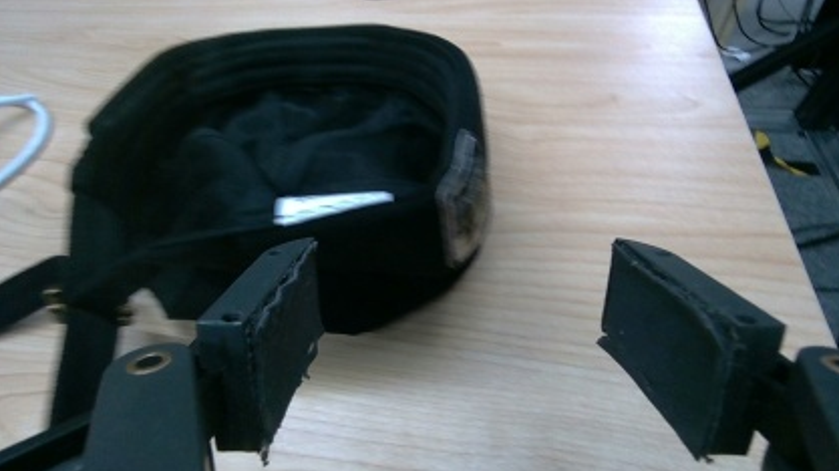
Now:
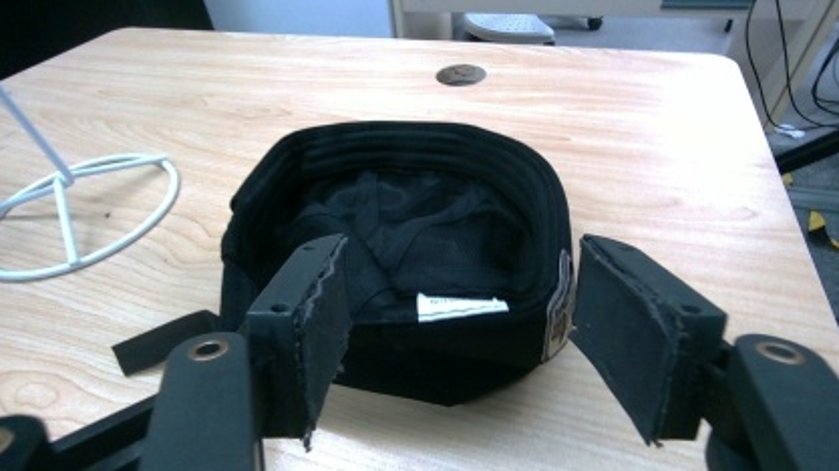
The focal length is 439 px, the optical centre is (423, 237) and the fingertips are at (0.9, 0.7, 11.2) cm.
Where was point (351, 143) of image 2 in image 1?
[244, 58]
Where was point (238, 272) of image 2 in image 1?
[92, 205]
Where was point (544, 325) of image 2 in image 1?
[436, 214]
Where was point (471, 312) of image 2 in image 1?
[346, 207]
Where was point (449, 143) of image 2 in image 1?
[359, 50]
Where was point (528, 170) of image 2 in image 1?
[441, 64]
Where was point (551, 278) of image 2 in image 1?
[446, 161]
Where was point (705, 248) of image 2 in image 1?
[643, 142]
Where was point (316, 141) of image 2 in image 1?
[202, 58]
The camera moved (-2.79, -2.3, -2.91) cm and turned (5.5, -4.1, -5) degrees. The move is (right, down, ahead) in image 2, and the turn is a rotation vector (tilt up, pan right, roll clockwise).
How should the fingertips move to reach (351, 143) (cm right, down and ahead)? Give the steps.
Match in image 1: (244, 58)
Lens distortion: small
Without the rotation = (244, 58) rotated by (-5.5, 4.1, 5) degrees = (298, 97)
Shift in x = 298 - 351 = -53 px
Pixels from centre = 298 - 423 = -125 px
Depth = (focal length * move right - pixels from centre * move ahead) / shift = (439 * (-2.79) - (-125) * (-2.91)) / (-53) = (-1224.81 - 363.75) / (-53) = -1588.56 / (-53) = 30.0 cm
Right of the camera = (x - centre x) * depth / focal length = (351 - 423) * 30.0 / 439 = -4.9 cm
Down from the camera = (y - centre y) * depth / focal length = (143 - 237) * 30.0 / 439 = -6.4 cm
Offset = (right, down, depth) - fingertips = (-4.9, -6.4, 30.0) - (0.9, 0.7, 11.2) = (-5.8, -7.1, 18.8) cm
Between the fingers? no
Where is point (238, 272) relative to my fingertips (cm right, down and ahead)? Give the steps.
Match in image 1: (92, 205)
Lens distortion: small
Without the rotation = (92, 205) rotated by (-5.5, 4.1, 5) degrees = (142, 222)
Shift in x = 142 - 238 = -96 px
Pixels from centre = 142 - 423 = -281 px
Depth = (focal length * move right - pixels from centre * move ahead) / shift = (439 * (-2.79) - (-281) * (-2.91)) / (-96) = (-1224.81 - 817.71) / (-96) = -2042.52 / (-96) = 21.3 cm
Right of the camera = (x - centre x) * depth / focal length = (238 - 423) * 21.3 / 439 = -9.0 cm
Down from the camera = (y - centre y) * depth / focal length = (272 - 237) * 21.3 / 439 = 1.7 cm
Offset = (right, down, depth) - fingertips = (-9.0, 1.7, 21.3) - (0.9, 0.7, 11.2) = (-9.9, 1.0, 10.1) cm
Between the fingers? no
